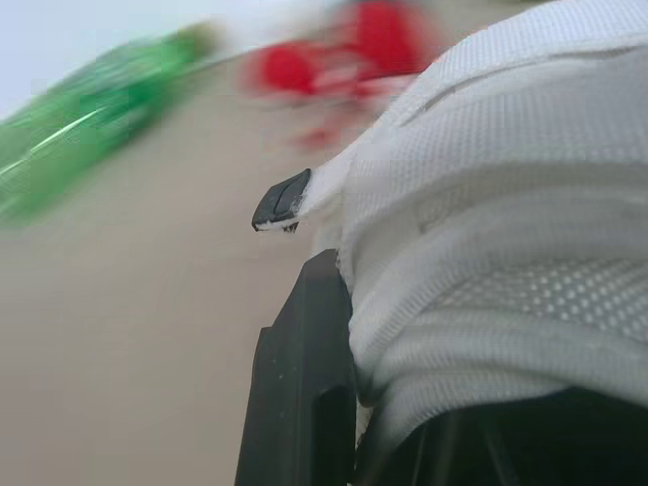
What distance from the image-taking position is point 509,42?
64 mm

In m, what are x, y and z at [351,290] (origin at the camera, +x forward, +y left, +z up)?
(0.068, -0.005, -0.008)

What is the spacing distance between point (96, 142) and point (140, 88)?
0.060m

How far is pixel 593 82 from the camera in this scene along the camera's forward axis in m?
0.062

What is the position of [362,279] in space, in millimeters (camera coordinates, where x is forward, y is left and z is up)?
(65, -6, -6)

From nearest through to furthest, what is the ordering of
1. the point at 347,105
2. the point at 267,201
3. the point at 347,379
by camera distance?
1. the point at 347,379
2. the point at 267,201
3. the point at 347,105

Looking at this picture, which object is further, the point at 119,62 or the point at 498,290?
the point at 119,62

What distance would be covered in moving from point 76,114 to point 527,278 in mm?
351

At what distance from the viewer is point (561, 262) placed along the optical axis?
2.19 inches

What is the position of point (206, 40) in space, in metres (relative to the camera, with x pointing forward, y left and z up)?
(0.383, 0.113, 0.195)

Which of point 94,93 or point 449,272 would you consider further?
point 94,93

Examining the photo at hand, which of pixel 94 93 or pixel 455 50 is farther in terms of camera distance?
pixel 94 93

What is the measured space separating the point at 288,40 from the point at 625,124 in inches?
15.44

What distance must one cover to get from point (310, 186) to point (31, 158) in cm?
29.0

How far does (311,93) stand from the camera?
304 mm

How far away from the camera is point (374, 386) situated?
0.058m

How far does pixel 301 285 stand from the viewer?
71mm

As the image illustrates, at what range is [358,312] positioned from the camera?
0.062 metres

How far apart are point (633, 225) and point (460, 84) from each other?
3.2 centimetres

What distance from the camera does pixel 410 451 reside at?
0.056m

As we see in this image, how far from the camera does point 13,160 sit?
28.5 cm

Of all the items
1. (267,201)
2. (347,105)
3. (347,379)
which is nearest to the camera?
(347,379)

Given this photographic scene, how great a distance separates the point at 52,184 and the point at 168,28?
0.591 ft
